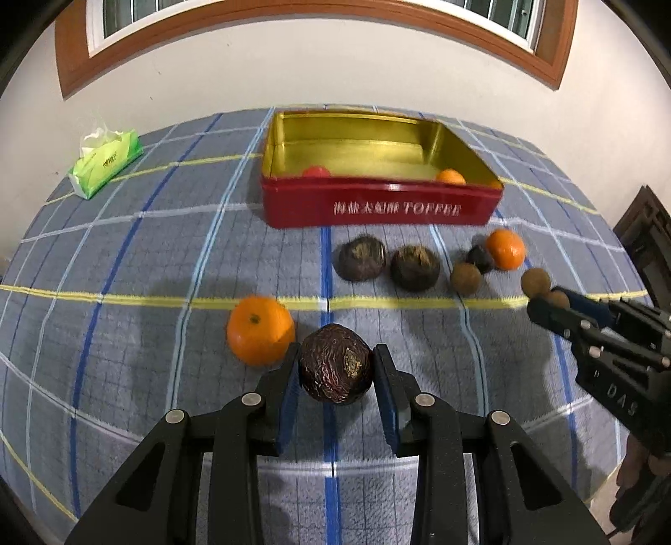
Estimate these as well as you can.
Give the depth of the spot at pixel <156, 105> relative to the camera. about 0.422 m
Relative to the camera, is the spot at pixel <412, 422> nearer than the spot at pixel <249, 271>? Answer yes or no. yes
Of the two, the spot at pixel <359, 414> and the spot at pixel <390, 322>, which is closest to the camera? the spot at pixel <359, 414>
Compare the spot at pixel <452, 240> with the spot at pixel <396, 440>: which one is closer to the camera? the spot at pixel <396, 440>
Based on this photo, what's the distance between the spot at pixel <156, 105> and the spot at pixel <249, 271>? about 0.651 m
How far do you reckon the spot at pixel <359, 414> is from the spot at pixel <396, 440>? about 0.076 m
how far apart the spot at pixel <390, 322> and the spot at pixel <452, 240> about 0.112 m
